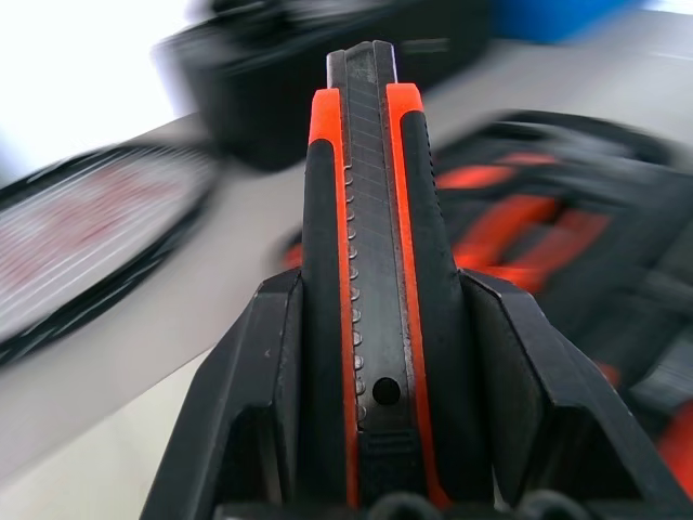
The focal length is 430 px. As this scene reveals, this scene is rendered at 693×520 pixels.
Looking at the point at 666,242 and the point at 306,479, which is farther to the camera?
the point at 666,242

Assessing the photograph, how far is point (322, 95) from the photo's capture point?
0.375ft

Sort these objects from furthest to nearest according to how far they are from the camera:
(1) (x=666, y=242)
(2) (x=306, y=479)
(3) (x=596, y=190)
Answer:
(3) (x=596, y=190) > (1) (x=666, y=242) > (2) (x=306, y=479)

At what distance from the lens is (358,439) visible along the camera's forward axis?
0.068 meters

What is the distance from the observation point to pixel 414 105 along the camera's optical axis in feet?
0.354

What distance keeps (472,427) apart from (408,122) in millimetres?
70

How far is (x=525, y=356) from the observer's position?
0.060 metres

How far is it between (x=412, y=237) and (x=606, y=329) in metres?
0.143

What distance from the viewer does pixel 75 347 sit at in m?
0.273

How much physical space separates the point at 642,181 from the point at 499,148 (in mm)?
91

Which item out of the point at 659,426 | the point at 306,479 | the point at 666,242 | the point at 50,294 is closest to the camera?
the point at 306,479

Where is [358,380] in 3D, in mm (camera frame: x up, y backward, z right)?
(-20, -72, 2)

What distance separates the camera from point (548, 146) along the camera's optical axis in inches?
11.43

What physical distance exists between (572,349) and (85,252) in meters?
0.380

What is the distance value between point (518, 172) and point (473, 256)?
0.287ft

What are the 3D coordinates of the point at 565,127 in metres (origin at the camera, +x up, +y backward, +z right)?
(0.095, -0.302, 0.154)

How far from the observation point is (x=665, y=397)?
0.531 feet

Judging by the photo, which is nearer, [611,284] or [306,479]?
[306,479]

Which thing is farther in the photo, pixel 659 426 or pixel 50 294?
pixel 50 294

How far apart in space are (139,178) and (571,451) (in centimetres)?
44.3

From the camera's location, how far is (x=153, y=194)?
0.390m

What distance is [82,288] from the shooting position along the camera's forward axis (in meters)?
0.313

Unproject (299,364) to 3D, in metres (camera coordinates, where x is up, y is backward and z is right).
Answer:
(-0.017, -0.071, -0.008)
